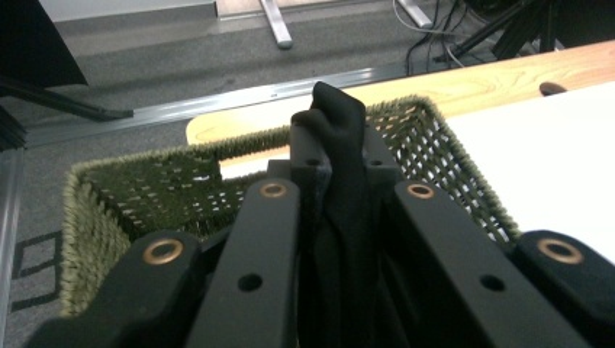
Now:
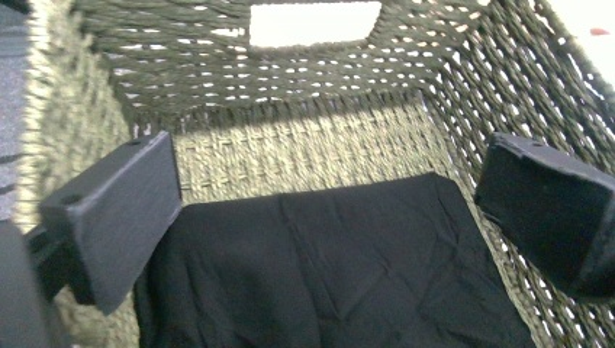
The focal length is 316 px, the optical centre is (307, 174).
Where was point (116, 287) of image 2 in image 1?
on the gripper
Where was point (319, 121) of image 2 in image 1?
hidden
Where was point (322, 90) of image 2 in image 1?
hidden
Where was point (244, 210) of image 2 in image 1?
hidden
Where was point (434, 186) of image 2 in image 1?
hidden
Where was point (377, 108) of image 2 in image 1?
hidden
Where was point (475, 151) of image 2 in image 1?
hidden
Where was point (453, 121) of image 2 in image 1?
hidden
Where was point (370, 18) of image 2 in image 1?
hidden
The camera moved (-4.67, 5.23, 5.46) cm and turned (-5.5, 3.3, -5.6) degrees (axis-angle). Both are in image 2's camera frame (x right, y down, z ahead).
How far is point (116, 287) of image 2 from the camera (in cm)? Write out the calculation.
Same point in image 1: it moves with the camera, so can't triangulate
Depth by eye ~ 6.6 cm
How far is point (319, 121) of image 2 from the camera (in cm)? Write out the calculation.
Same point in image 1: hidden, so can't triangulate
Depth by eye ~ 25.5 cm
